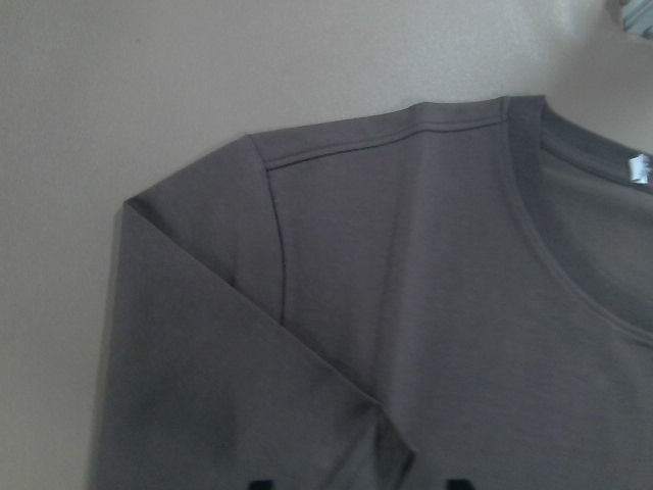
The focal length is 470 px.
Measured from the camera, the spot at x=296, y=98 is 22.3 cm away.
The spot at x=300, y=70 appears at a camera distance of 22.6 cm.
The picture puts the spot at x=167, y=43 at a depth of 21.4 cm.
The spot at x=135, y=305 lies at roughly 18.8 cm from the camera.
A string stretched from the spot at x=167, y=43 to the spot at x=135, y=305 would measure 11.8 cm.
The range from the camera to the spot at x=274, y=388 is 19.2 cm.
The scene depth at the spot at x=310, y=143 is 22.0 cm.
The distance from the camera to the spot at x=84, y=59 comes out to 20.4 cm.
